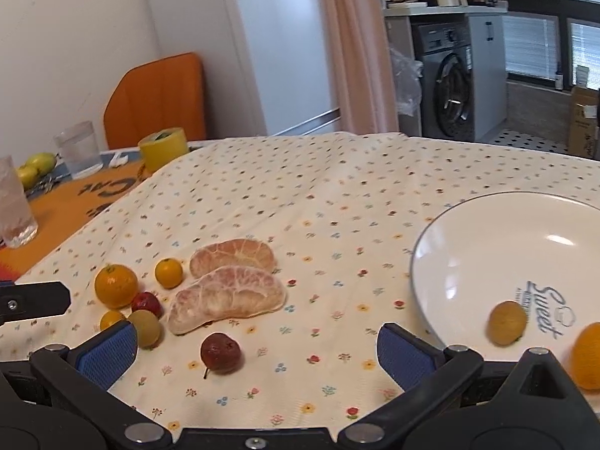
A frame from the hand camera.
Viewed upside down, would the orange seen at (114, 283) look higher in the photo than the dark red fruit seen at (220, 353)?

no

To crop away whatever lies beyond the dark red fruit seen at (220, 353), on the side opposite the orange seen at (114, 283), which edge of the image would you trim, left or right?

right

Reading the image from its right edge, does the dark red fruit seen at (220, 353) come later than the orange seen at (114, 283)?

no

